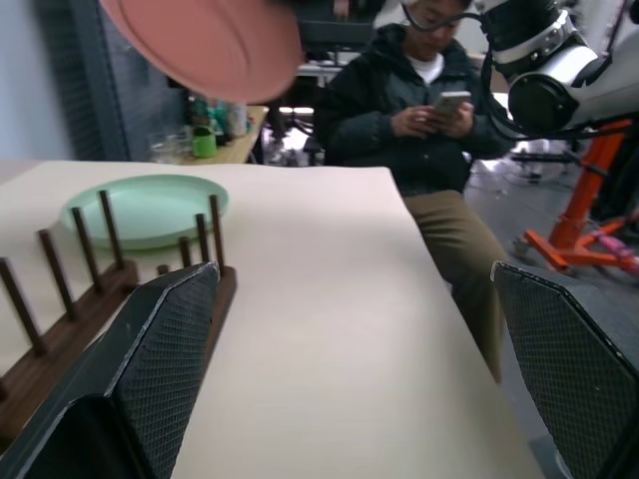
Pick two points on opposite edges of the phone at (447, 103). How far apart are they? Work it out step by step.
Actual size ≈ 8.0 cm
Opposite edges: (437, 112), (463, 91)
Size in pixels = sqrt((463 - 437)^2 + (112 - 91)^2) = 33 px
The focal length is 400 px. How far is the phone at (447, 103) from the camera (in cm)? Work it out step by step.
Distance from the camera = focal length * actual size / size in pixels = 400 * 8.0 / 33 = 97.0 cm
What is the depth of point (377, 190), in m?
0.624
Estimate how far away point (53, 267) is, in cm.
28.7
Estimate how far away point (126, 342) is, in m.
0.064
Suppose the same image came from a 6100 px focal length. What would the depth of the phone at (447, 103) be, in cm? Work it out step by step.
Distance from the camera = focal length * actual size / size in pixels = 6100 * 8.0 / 33 = 1478.8 cm
